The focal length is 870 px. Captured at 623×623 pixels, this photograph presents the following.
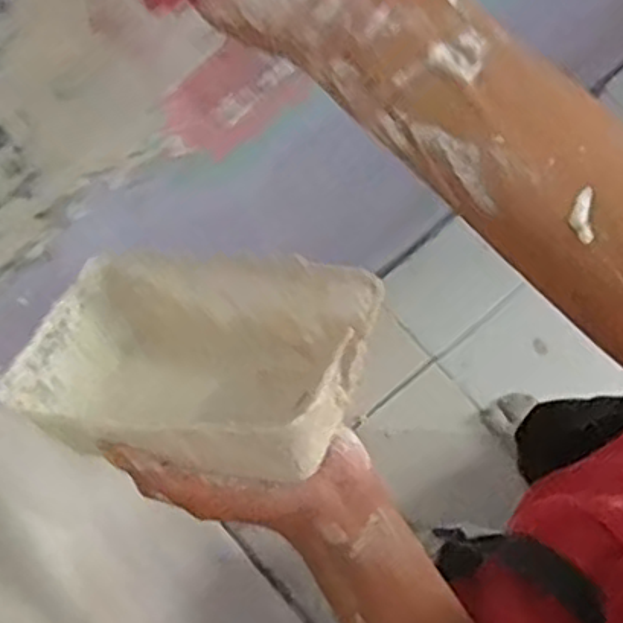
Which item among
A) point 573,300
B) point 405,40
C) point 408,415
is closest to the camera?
point 405,40

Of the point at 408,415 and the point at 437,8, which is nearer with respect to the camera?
the point at 437,8

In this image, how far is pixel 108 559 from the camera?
634 mm

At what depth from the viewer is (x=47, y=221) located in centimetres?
56.4

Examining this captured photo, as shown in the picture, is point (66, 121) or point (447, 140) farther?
point (66, 121)

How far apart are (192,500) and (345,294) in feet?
0.431

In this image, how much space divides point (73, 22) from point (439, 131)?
24.5 cm

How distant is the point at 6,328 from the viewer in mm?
618

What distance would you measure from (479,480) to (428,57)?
1243mm

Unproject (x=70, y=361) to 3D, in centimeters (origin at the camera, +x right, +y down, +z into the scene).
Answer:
(-13.1, 2.7, 48.5)

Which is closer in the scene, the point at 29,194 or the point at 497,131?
the point at 497,131

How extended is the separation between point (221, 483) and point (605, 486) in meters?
0.237

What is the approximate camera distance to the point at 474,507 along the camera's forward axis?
1.427 metres

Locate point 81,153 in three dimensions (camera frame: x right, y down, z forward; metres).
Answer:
(-0.138, -0.096, 0.535)

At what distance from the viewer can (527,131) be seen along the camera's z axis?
0.274 m

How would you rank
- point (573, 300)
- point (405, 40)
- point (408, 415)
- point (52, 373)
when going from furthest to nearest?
point (408, 415) > point (52, 373) > point (573, 300) > point (405, 40)

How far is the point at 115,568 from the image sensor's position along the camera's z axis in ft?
2.071

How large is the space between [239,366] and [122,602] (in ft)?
0.703

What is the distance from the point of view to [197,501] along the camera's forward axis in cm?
44.1

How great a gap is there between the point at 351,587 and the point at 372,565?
1.4cm

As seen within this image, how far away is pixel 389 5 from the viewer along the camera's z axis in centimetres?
25.8

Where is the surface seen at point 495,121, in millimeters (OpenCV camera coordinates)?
(58, -60, 270)

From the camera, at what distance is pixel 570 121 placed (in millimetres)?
279
